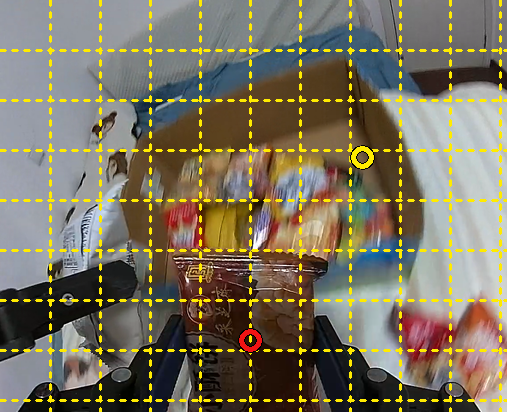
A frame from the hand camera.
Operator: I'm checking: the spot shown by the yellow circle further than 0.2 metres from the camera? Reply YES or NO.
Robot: YES
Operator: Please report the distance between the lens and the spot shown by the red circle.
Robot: About 0.095 metres
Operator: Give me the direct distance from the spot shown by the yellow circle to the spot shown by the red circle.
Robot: About 0.325 metres
